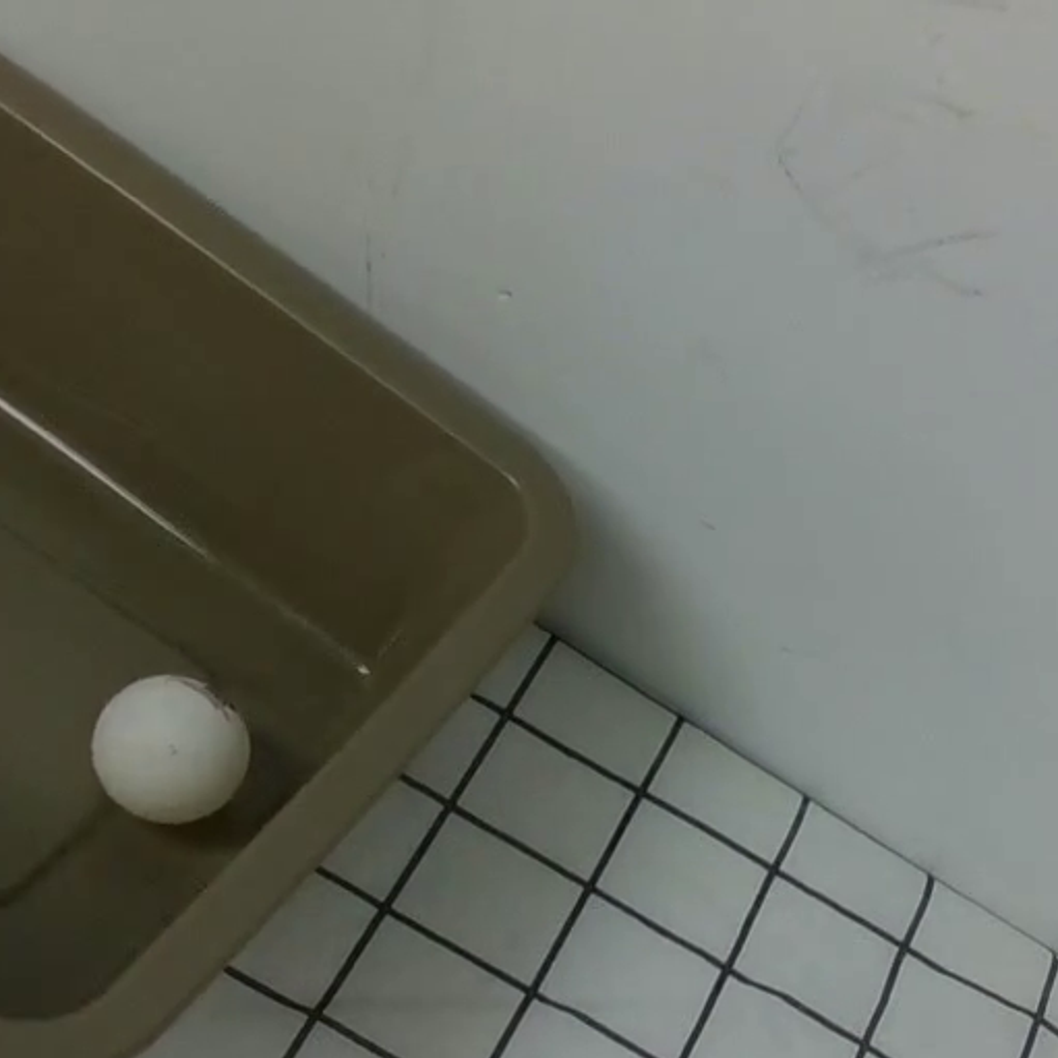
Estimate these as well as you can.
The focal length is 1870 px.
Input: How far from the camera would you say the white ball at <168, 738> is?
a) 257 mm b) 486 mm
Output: b)
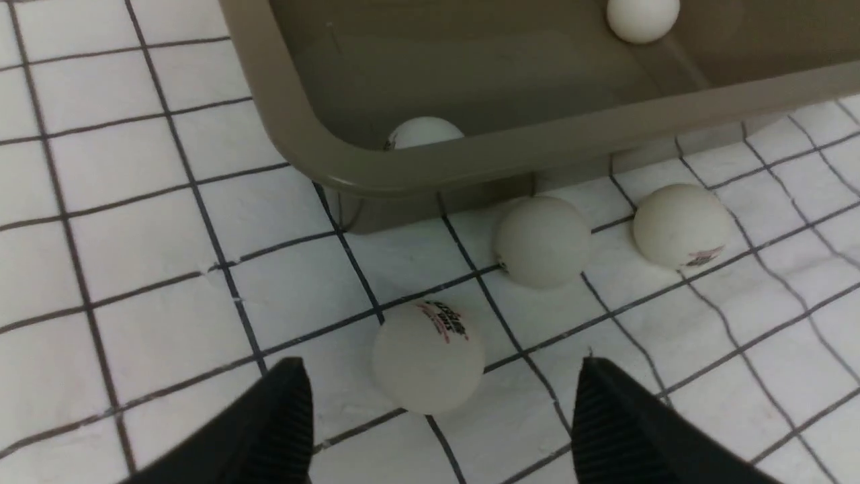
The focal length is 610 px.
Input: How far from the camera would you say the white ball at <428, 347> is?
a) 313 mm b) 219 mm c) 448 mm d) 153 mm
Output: b)
